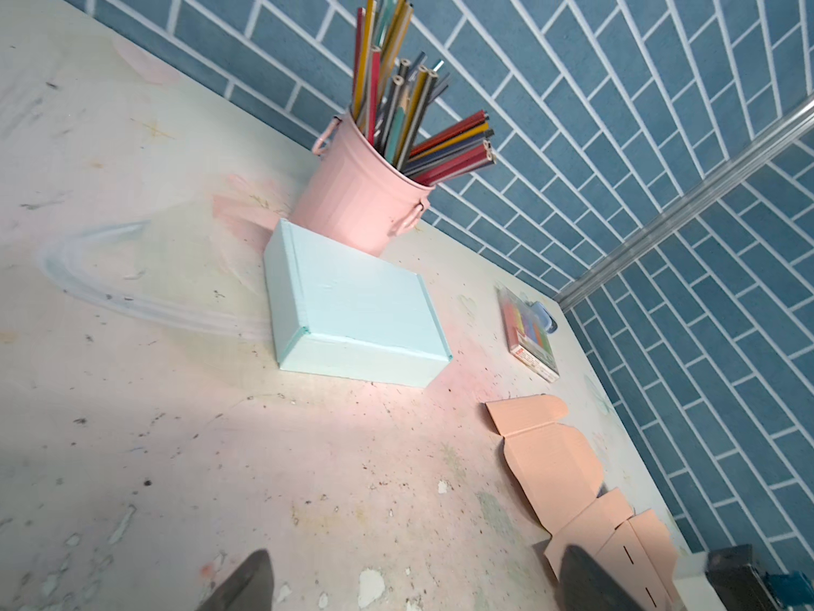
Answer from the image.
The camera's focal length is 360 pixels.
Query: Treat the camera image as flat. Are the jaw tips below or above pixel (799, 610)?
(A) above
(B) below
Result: (A)
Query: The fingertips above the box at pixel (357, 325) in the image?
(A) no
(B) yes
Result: (A)
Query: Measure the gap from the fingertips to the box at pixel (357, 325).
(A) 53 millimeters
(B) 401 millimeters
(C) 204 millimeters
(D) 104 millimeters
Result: (C)
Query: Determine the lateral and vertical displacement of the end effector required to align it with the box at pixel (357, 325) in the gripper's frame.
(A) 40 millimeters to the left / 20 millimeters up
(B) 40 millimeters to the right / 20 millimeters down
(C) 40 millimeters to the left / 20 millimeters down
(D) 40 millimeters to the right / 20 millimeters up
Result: (C)
